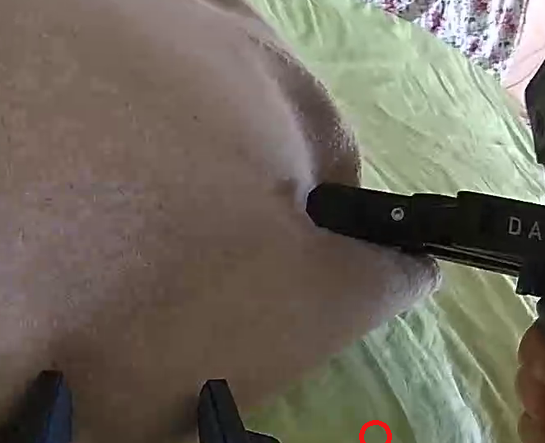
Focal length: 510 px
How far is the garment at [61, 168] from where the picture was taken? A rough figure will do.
122 mm
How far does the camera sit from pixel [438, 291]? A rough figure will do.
316 mm
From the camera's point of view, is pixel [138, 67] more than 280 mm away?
no
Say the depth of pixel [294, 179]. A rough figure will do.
209 mm
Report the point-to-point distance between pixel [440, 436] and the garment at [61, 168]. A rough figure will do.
214 mm
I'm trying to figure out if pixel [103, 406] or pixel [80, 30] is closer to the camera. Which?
pixel [103, 406]
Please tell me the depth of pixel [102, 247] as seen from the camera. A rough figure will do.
126 mm
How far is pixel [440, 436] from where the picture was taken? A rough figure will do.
230 mm
